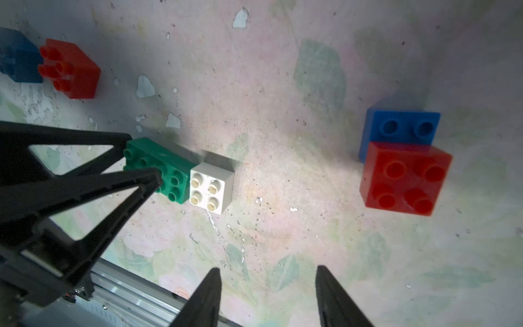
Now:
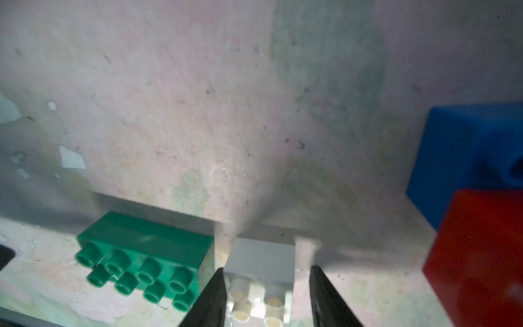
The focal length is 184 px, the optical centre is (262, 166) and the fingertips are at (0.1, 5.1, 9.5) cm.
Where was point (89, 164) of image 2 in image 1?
[183, 125]
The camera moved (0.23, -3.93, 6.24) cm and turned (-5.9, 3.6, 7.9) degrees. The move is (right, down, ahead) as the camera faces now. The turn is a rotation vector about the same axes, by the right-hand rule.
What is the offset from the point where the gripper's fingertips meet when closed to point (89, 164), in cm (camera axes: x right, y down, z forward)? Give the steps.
Match in image 1: (183, 125)
Lens distortion: small
Without the rotation = (183, 125) rotated by (5.9, -3.6, -7.9) degrees = (160, 116)
Shift in x = 160 - 89 = 71 px
Pixels from centre = 160 - 262 = -102 px
Depth = (focal length * move right - pixels from centre * move ahead) / shift = (184 * 0.23 - (-102) * 6.24) / 71 = (42.32 - (-636.48)) / 71 = 678.8 / 71 = 9.6 cm
Right of the camera = (x - centre x) * depth / focal length = (89 - 262) * 9.6 / 184 = -9.0 cm
Down from the camera = (y - centre y) * depth / focal length = (164 - 166) * 9.6 / 184 = -0.1 cm
Offset = (right, down, depth) - fingertips = (-9.0, -0.1, 9.6) - (0.1, 5.1, 9.5) = (-9.1, -5.2, 0.1) cm
Between the fingers? no
